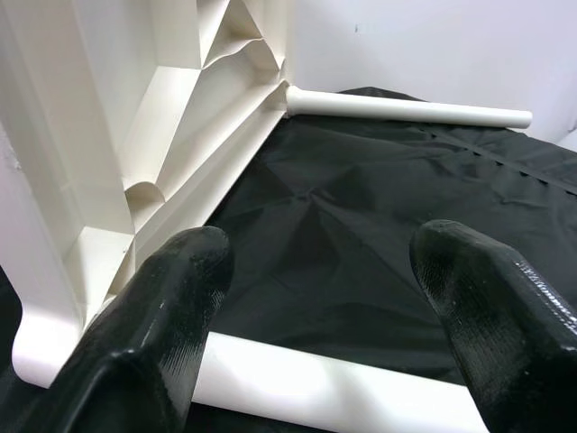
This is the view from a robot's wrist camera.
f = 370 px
Question: Please tell me the depth of the leg located at (315,396) as seen from the camera. Use centimeters. Reply in plain English.
Answer: Roughly 14.6 centimetres.

Question: please estimate depth for point (87,201)
Use centimeters. Reply in plain English.
Answer: Roughly 15.7 centimetres.

Question: Does point (371,336) appear deeper in the image than point (255,356)?
Answer: Yes.

